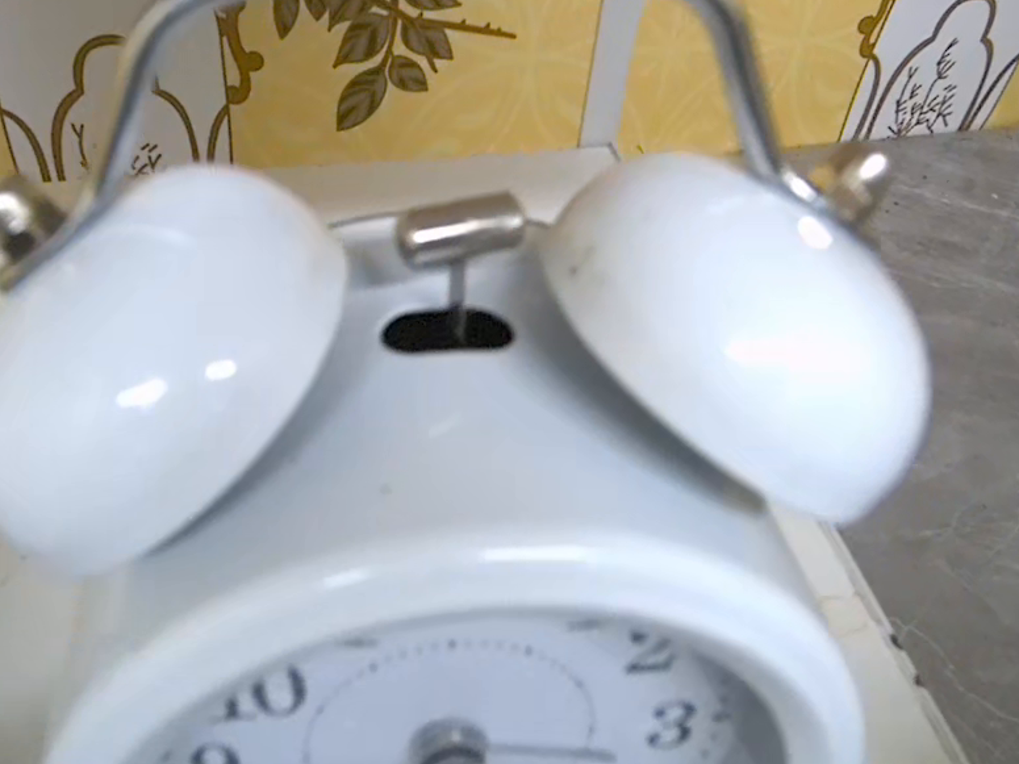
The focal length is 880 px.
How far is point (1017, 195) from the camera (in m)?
0.561
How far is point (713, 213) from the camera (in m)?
0.074
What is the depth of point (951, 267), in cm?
50.5
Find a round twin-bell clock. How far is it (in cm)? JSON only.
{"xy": [455, 744], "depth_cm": 8.7}
